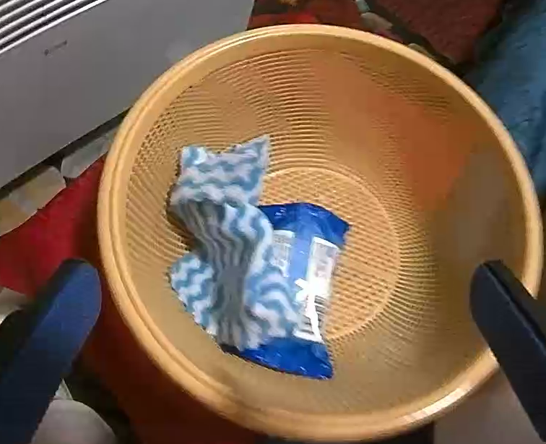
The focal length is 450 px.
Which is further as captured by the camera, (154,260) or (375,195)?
(375,195)

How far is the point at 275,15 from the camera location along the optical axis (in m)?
0.952

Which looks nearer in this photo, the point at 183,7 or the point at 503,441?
the point at 503,441

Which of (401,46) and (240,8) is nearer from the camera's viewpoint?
(401,46)

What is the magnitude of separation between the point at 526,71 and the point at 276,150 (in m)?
0.364

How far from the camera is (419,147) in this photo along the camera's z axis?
1.085 feet

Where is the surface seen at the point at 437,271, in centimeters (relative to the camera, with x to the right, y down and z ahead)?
(12.2, 4.0, 31.8)

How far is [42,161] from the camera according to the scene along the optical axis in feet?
2.412

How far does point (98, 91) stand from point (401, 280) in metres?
0.529

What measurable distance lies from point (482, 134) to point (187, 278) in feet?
0.741

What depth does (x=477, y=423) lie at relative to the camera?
0.209 meters

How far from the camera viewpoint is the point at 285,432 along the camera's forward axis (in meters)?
0.199

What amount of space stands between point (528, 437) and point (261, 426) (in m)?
0.127

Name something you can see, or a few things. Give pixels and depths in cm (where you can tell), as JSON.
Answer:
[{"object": "blue wipes pack", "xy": [299, 292], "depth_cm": 28.4}, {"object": "orange mesh basket", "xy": [472, 146]}]

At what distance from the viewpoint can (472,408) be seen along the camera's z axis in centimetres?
21.9

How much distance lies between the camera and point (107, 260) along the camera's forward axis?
0.217 m

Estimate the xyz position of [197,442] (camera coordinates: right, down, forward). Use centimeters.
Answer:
(-5.4, 16.1, 28.9)

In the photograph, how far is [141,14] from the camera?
1.745ft
